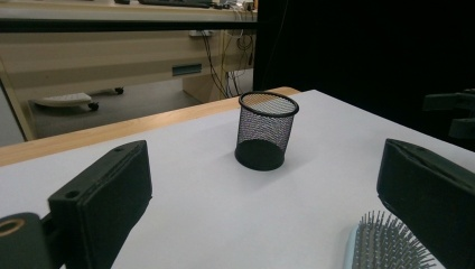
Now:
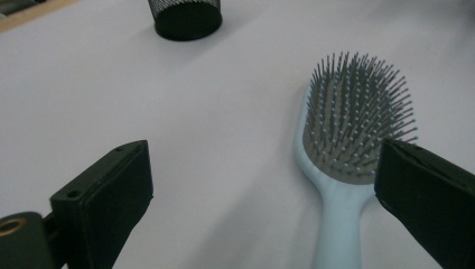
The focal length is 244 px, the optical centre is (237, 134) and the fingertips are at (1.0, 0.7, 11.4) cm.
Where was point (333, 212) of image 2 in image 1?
out of view
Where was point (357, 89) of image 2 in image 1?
[393, 245]
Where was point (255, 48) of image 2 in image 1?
[309, 188]
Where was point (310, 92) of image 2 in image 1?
[358, 235]
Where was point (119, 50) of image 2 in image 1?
[208, 166]
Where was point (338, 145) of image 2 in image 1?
out of view
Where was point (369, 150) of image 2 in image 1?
out of view
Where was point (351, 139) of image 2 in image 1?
out of view
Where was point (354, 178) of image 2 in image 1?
out of view
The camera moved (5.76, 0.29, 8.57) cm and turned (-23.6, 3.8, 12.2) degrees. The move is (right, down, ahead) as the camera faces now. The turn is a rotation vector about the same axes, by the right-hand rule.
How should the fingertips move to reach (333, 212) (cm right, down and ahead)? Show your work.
In image 1: out of view, so can't triangulate
Depth ≈ 14.2 cm
Right of the camera = (x - centre x) * depth / focal length = (333 - 237) * 14.2 / 244 = 5.6 cm
Down from the camera = (y - centre y) * depth / focal length = (212 - 134) * 14.2 / 244 = 4.5 cm
From the fingertips = (right, down, depth) - fingertips = (5.6, 4.5, 14.2) - (1.0, 0.7, 11.4) = (4.6, 3.8, 2.8) cm
Between the fingers? no
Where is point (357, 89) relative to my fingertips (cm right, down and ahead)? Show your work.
In image 1: (393, 245)
Lens distortion: small
Without the rotation = (393, 245) rotated by (23.6, -3.8, -12.2) degrees = (370, 107)
Shift in y = 107 - 89 = 18 px
Pixels from centre = 107 - 134 = -27 px
Depth = (focal length * move down - pixels from centre * move ahead) / shift = (244 * 0.29 - (-27) * 8.57) / 18 = (70.76 - (-231.39)) / 18 = 302.15 / 18 = 16.8 cm
Right of the camera = (x - centre x) * depth / focal length = (357 - 237) * 16.8 / 244 = 8.3 cm
Down from the camera = (y - centre y) * depth / focal length = (89 - 134) * 16.8 / 244 = -3.1 cm
From the fingertips = (right, down, depth) - fingertips = (8.3, -3.1, 16.8) - (1.0, 0.7, 11.4) = (7.3, -3.8, 5.4) cm
Between the fingers? no
